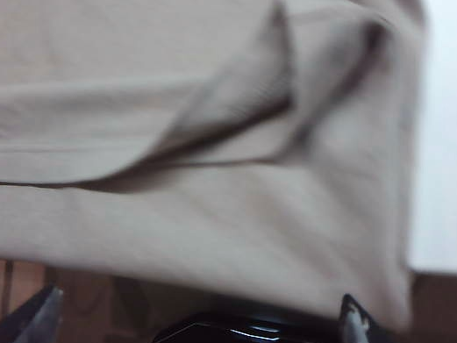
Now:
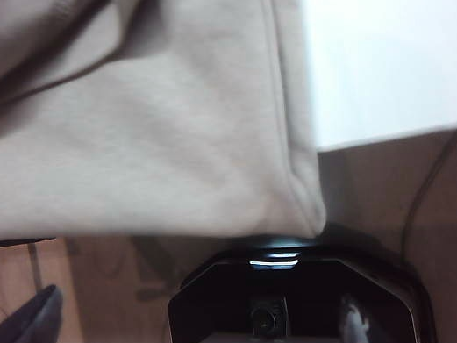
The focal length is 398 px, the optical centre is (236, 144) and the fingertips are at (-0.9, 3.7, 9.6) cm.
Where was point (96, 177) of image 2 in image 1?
[221, 246]
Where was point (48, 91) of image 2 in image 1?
[192, 169]
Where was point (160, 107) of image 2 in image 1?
[290, 207]
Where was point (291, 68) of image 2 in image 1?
[407, 209]
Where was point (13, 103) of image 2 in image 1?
[157, 170]
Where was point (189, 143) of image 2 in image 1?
[310, 239]
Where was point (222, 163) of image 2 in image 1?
[336, 261]
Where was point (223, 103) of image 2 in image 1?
[346, 219]
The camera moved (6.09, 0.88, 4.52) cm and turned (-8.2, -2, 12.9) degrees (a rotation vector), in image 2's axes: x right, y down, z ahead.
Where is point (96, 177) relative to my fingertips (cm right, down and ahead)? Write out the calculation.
In image 1: (221, 246)
Lens distortion: small
With the camera's turn undone = (221, 246) rotated by (8.2, 2, -12.9) degrees = (251, 187)
Parallax in x = 251 - 96 = 155 px
Pixels from centre = 251 - 236 = 15 px
Depth = (focal length × move right - pixels from centre × move ahead) / parallax = (398 × 6.09 - 15 × 4.52) / 155 = (2423.82 - 67.8) / 155 = 2356.02 / 155 = 15.2 cm
Right of the camera = (x - centre x) × depth / focal length = (96 - 236) × 15.2 / 398 = -5.3 cm
Down from the camera = (y - centre y) × depth / focal length = (177 - 144) × 15.2 / 398 = 1.3 cm
Offset = (right, down, depth) - fingertips = (-5.3, 1.3, 15.2) - (-0.9, 3.7, 9.6) = (-4.4, -2.4, 5.6) cm
Is that point where the fingertips would close? no
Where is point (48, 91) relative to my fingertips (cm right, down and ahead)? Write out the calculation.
In image 1: (192, 169)
Lens distortion: small
With the camera's turn undone = (192, 169) rotated by (8.2, 2, -12.9) degrees = (206, 120)
Parallax in x = 206 - 48 = 158 px
Pixels from centre = 206 - 236 = -30 px
Depth = (focal length × move right - pixels from centre × move ahead) / parallax = (398 × 6.09 - (-30) × 4.52) / 158 = (2423.82 - (-135.6)) / 158 = 2559.42 / 158 = 16.2 cm
Right of the camera = (x - centre x) × depth / focal length = (48 - 236) × 16.2 / 398 = -7.7 cm
Down from the camera = (y - centre y) × depth / focal length = (91 - 144) × 16.2 / 398 = -2.2 cm
Offset = (right, down, depth) - fingertips = (-7.7, -2.2, 16.2) - (-0.9, 3.7, 9.6) = (-6.8, -5.9, 6.6) cm
Is that point where the fingertips would close? no
